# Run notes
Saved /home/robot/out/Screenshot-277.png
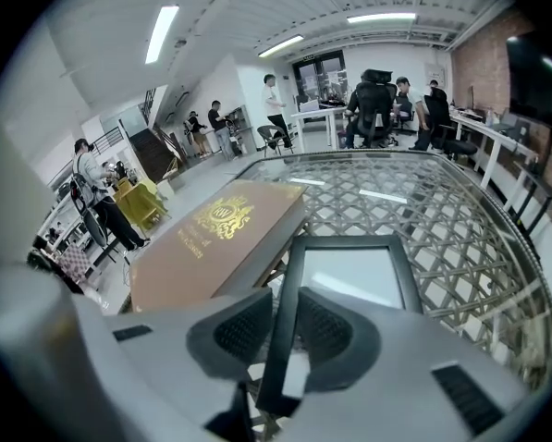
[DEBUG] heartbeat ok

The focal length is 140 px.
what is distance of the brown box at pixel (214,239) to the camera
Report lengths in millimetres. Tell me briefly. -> About 131mm from the camera.
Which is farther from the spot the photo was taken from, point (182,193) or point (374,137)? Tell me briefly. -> Point (182,193) is deeper.
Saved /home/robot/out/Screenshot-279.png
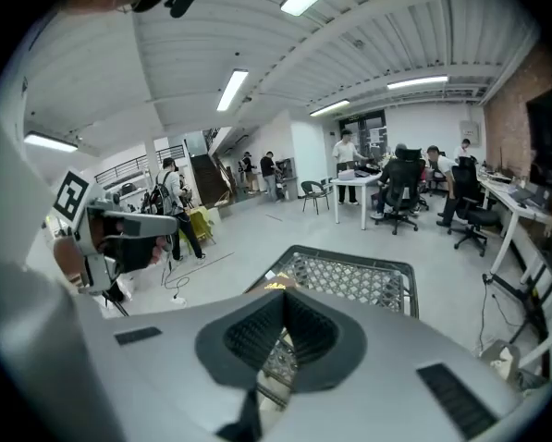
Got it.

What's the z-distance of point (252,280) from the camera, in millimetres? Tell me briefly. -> That's 1466mm.
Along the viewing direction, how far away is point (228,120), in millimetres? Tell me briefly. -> Maybe 3340mm.
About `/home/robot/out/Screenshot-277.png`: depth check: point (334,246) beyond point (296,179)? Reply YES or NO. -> NO
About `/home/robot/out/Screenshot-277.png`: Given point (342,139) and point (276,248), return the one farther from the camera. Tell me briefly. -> Point (342,139) sits farther back.
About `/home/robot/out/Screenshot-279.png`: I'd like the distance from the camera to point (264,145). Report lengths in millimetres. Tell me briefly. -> Maybe 4542mm.
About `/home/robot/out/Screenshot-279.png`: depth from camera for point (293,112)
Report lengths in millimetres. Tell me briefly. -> Close to 3371mm.
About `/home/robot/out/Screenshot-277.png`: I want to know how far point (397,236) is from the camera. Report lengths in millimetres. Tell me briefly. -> Maybe 132mm.
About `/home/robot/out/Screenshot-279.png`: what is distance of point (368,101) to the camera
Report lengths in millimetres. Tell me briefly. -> About 2660mm from the camera.
